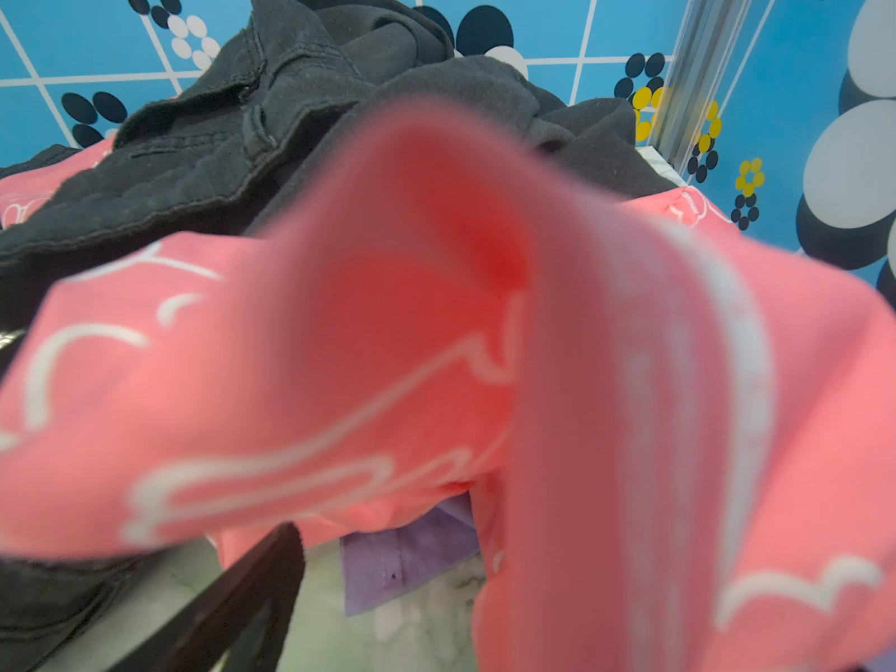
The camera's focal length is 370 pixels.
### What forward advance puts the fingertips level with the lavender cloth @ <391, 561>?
In the pointing direction, the distance still to close between the jaws and the lavender cloth @ <391, 561> is 3.6 centimeters.

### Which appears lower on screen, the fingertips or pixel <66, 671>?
Pixel <66, 671> is lower in the picture.

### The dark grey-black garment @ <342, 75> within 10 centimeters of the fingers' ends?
nope

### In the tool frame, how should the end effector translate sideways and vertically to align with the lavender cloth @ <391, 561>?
Aligning the claw with the lavender cloth @ <391, 561> in the end effector's frame takes 3.6 centimeters to the left and 6.4 centimeters down.

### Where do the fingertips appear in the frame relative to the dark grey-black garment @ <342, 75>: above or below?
The fingertips appear below the dark grey-black garment @ <342, 75> in the frame.

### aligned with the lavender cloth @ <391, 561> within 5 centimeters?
nope

